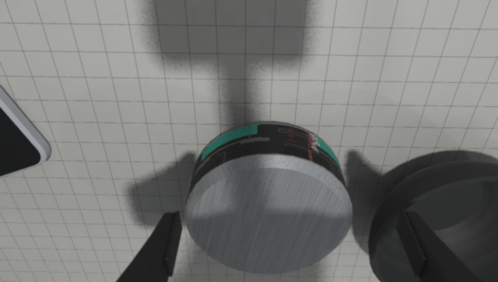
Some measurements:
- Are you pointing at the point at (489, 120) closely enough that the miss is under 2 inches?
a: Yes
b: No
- b
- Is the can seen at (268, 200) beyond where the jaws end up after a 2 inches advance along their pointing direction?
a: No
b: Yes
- a
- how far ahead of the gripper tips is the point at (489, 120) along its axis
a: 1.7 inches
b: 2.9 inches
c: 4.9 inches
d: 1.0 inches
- b
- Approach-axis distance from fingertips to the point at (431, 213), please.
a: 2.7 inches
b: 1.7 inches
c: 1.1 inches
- a
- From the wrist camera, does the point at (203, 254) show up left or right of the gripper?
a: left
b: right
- a
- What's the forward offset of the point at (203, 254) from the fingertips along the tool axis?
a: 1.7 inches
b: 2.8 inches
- b
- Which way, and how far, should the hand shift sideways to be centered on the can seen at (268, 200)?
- 0.2 inches to the left
